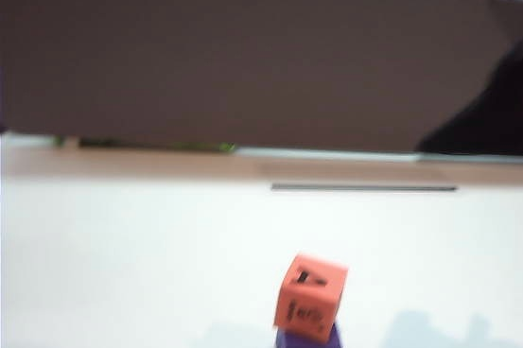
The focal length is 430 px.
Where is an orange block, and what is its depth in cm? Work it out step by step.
Pixel: (314, 282)
Edges: (298, 334), (321, 260)
Span in pixels = √((321 - 298)² + (334 - 260)²) = 77 px
Real span ≈ 6.8 cm
Distance from the camera = focal length × real span / span in pixels = 430 × 6.8 / 77 = 38.0 cm
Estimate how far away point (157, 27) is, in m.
0.661
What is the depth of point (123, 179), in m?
0.661
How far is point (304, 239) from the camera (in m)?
0.599
